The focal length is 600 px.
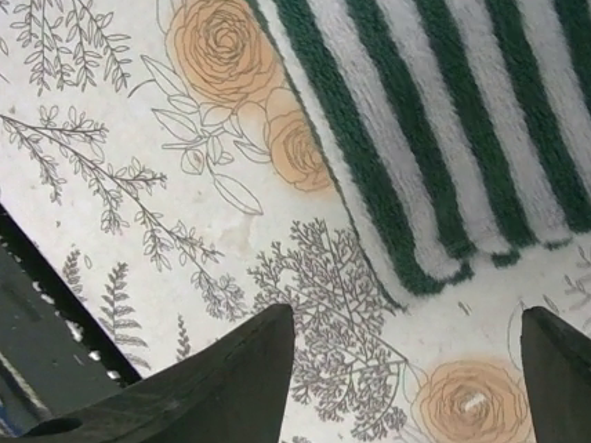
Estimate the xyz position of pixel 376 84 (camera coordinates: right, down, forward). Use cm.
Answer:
(2.2, -3.7, 16.1)

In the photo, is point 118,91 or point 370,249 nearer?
point 370,249

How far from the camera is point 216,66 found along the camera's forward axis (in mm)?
202

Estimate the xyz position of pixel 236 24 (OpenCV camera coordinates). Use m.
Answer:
(-0.017, -0.062, 0.196)

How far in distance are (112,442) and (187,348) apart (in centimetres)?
17.2

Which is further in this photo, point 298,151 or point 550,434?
point 298,151

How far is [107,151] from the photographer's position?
8.91 inches

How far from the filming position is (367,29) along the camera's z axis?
157 millimetres

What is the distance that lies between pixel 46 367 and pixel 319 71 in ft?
0.58

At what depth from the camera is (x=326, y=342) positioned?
0.21 m

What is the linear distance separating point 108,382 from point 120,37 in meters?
0.13

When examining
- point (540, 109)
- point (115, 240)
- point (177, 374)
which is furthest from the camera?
point (115, 240)

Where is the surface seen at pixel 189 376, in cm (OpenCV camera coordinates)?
(-1.6, 2.5, 10.0)

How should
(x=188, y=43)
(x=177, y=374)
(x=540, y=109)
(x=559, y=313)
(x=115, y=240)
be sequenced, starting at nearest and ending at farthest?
(x=177, y=374) → (x=540, y=109) → (x=559, y=313) → (x=188, y=43) → (x=115, y=240)

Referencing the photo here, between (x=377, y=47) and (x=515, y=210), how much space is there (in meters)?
0.06

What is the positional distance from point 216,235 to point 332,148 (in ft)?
0.20

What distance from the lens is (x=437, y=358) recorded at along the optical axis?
20.0cm

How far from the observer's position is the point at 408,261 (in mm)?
182

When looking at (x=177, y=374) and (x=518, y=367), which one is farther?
(x=518, y=367)

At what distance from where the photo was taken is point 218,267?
223mm

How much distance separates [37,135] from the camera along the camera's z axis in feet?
0.77

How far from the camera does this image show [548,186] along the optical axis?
152 mm
